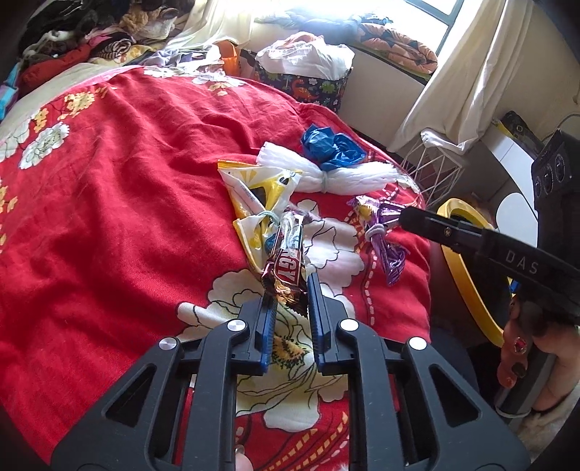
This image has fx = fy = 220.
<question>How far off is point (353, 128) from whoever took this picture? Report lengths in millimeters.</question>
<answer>~1404 mm</answer>
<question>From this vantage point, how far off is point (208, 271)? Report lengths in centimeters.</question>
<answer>~13.0 cm</answer>
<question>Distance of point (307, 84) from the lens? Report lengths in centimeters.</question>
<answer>~91.6 cm</answer>
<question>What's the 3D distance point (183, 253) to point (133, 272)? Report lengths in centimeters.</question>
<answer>~3.5 cm</answer>
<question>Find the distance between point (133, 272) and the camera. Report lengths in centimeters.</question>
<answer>~10.9 cm</answer>
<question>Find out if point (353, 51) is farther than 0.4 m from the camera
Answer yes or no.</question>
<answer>Yes</answer>
